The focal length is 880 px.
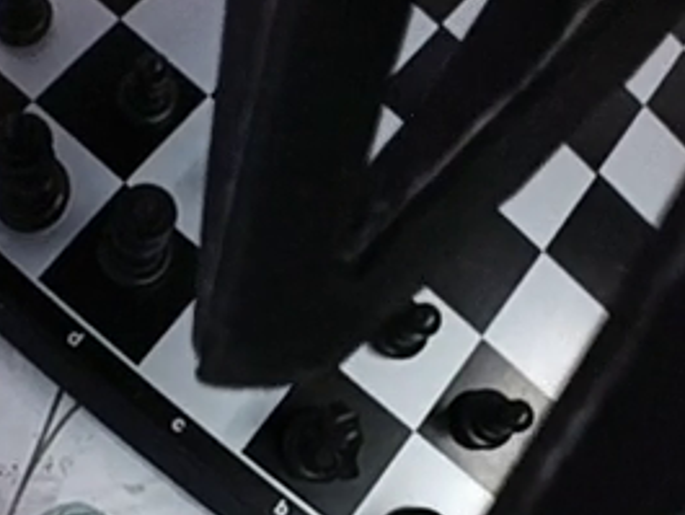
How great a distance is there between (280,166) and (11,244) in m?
0.149

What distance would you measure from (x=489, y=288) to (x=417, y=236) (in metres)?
0.150

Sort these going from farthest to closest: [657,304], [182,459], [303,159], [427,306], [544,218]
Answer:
[544,218] → [427,306] → [182,459] → [303,159] → [657,304]

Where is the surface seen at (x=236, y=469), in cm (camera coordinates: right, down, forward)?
(-2.5, 5.0, 20.3)

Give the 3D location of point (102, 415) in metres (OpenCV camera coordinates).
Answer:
(-0.056, 0.036, 0.198)

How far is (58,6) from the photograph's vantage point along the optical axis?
0.708ft

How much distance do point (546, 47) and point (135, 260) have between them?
0.422ft

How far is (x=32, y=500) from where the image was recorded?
203 mm

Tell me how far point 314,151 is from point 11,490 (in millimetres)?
166

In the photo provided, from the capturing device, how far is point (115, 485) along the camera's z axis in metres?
0.210

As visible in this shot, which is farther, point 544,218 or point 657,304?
point 544,218

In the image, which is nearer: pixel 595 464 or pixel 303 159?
pixel 595 464

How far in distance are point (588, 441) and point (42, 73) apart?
195 millimetres

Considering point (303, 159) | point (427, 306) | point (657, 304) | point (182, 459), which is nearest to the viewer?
point (657, 304)

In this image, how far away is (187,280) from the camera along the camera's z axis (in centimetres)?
21.0

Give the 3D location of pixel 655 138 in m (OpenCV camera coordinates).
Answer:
(0.097, -0.038, 0.261)

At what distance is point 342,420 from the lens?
0.211m

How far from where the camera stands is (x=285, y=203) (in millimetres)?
73

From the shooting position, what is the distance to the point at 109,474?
0.210m

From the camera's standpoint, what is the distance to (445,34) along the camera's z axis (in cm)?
24.6

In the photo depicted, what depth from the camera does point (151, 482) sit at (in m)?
0.212

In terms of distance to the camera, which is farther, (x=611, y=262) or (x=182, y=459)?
(x=611, y=262)

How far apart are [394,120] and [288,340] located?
158 millimetres
